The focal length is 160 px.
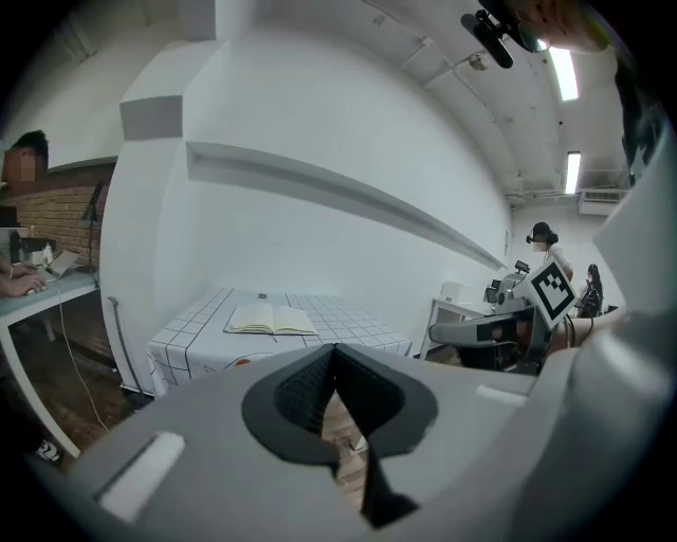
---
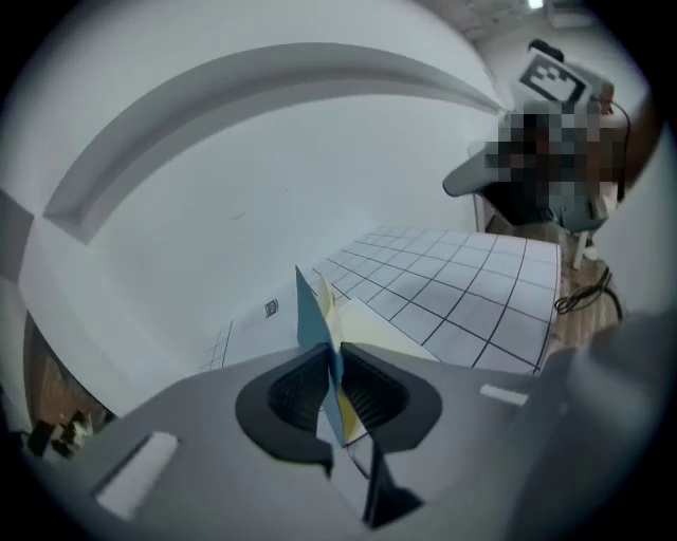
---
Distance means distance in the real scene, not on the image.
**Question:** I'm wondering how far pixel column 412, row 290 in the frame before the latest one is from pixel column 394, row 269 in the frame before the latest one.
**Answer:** Approximately 0.296 m.

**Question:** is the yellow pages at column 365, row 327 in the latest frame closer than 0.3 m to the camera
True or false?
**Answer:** True.

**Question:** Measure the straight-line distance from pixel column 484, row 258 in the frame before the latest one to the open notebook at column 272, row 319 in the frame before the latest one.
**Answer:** Approximately 3.095 m.

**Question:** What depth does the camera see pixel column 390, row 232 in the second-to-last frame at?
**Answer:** Approximately 1.119 m.

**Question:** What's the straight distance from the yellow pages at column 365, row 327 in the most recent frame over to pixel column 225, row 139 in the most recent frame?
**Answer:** Approximately 0.613 m.

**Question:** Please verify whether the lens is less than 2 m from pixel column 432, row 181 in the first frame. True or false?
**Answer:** True.

